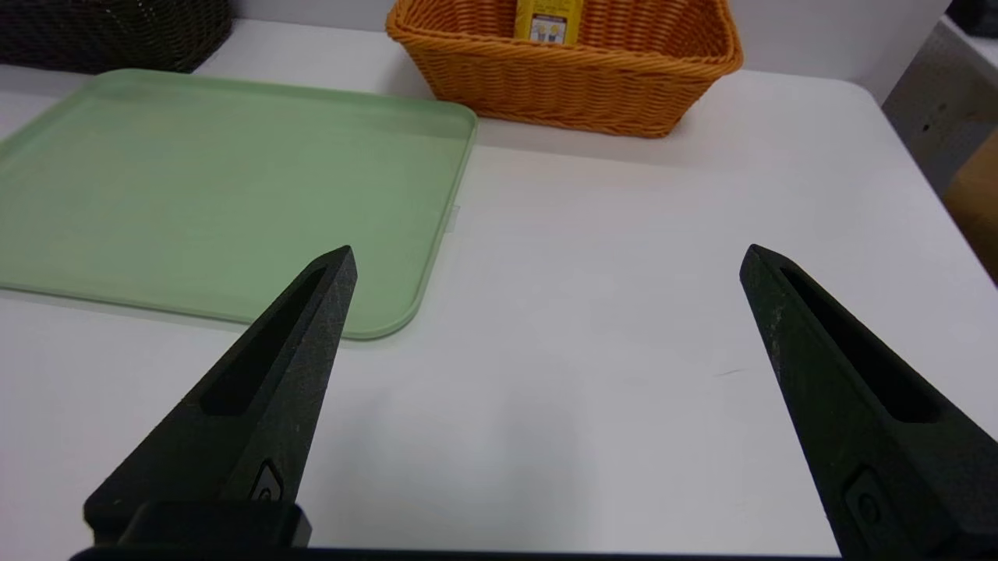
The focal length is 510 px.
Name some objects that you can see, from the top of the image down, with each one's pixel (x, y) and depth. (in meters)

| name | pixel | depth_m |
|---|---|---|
| orange wicker basket | [635, 68] | 0.386 |
| green tray | [196, 195] | 0.390 |

